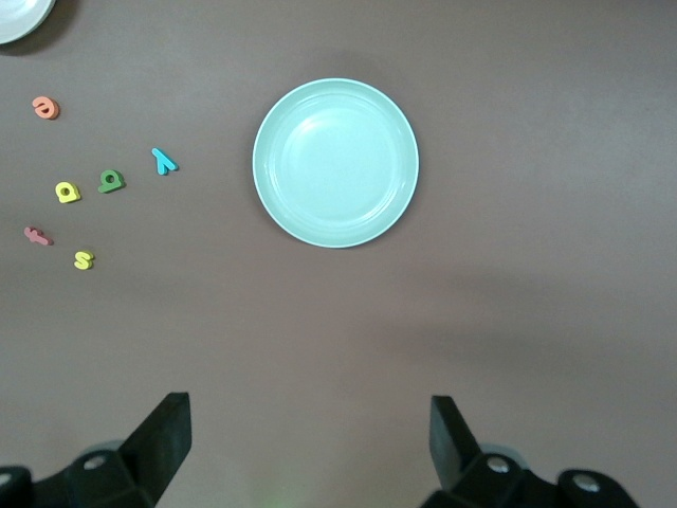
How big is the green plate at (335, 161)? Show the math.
Physical size: about 20.1 cm
Opposite edges: (335, 78), (335, 248)
Apparent size = 248 - 78 = 170 px
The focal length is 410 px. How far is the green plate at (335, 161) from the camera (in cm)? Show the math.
Distance from the camera = focal length * physical size / apparent size = 410 * 20.1 / 170 = 48.5 cm
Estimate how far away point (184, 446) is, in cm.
14.3
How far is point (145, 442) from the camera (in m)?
0.12
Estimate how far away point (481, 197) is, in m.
0.52
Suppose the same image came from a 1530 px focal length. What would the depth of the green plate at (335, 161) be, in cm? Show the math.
Distance from the camera = focal length * physical size / apparent size = 1530 * 20.1 / 170 = 180.9 cm
